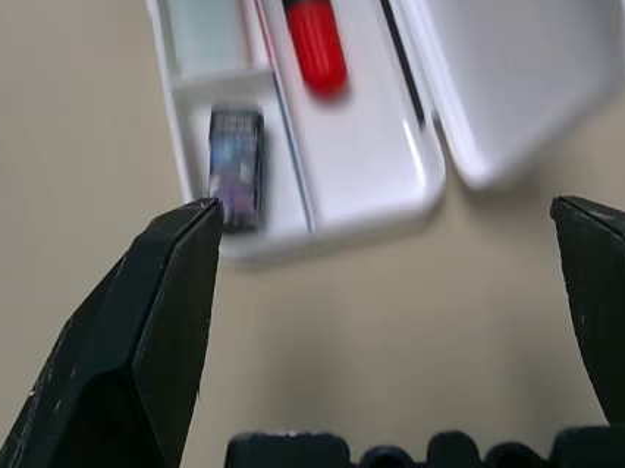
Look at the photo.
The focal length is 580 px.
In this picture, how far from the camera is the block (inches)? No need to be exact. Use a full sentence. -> The estimated depth of the block from the camera is 7 in.
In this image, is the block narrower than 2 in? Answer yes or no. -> yes
